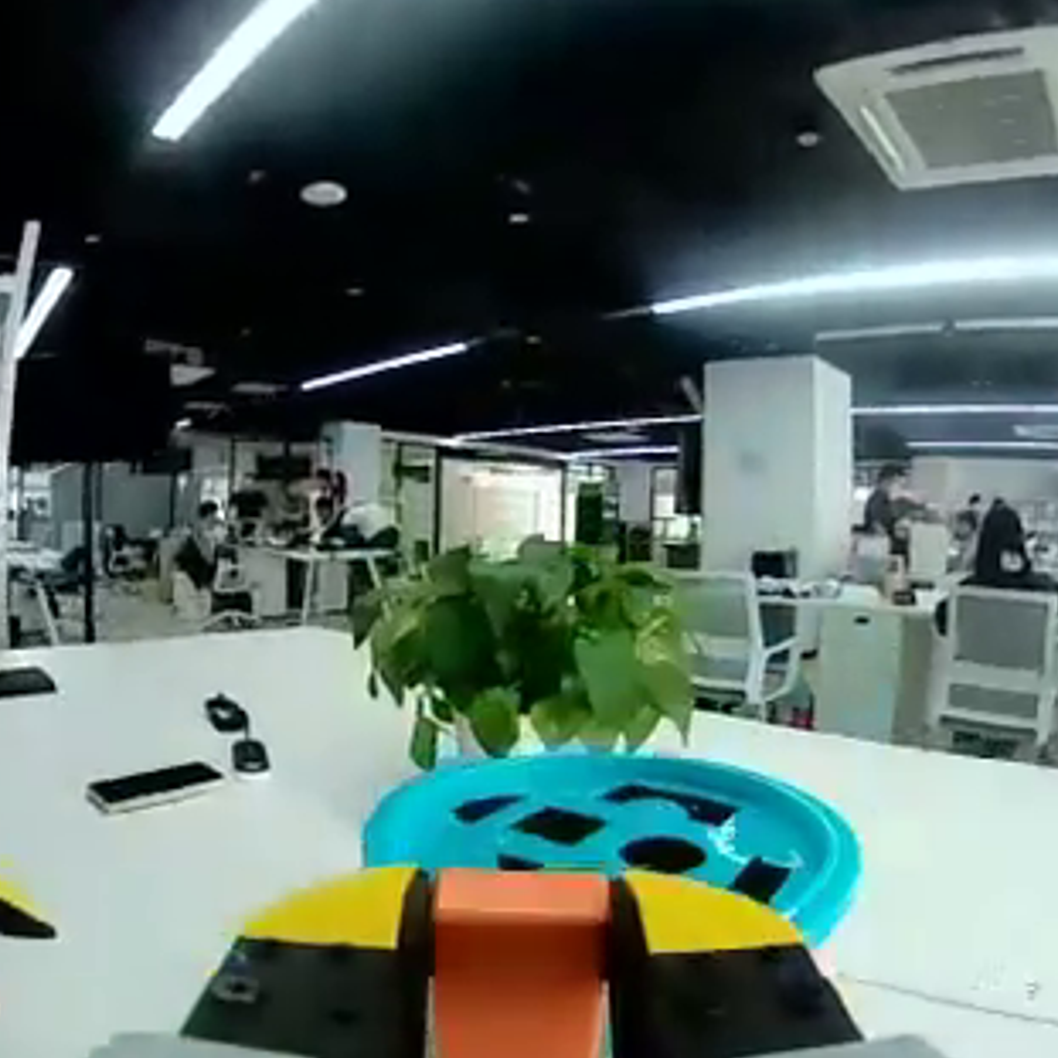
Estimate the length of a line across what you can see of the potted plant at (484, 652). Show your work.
Real size ≈ 32.1 cm
Opposite edges: (373, 663), (681, 633)
Size in the image = √((681 - 373)² + (663 - 633)²) = 309 px
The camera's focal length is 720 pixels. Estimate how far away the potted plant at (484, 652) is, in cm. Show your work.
Depth = focal length × real size / size in the image = 720 × 32.1 / 309 = 74.8 cm
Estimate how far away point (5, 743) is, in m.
0.827
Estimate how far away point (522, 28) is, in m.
1.946
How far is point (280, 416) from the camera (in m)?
6.308
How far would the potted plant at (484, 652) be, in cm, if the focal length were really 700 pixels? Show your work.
Depth = focal length × real size / size in the image = 700 × 32.1 / 309 = 72.7 cm
